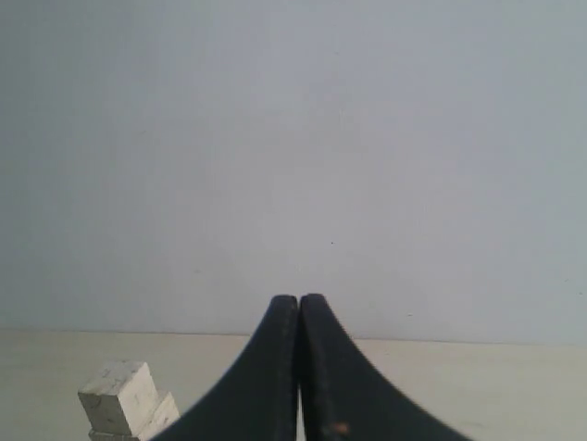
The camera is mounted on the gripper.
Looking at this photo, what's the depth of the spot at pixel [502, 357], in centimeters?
61.3 cm
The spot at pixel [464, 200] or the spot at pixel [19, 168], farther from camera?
The spot at pixel [19, 168]
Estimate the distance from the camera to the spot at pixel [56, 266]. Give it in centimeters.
82.8 cm
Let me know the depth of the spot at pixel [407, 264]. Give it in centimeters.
62.8 cm
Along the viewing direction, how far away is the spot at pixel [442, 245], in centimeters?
60.2 cm
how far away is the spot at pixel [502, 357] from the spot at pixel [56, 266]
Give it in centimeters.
73.8 cm
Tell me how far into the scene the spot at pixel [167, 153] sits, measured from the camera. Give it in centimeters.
66.3 cm
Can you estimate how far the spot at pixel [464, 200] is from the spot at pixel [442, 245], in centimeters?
6.9 cm
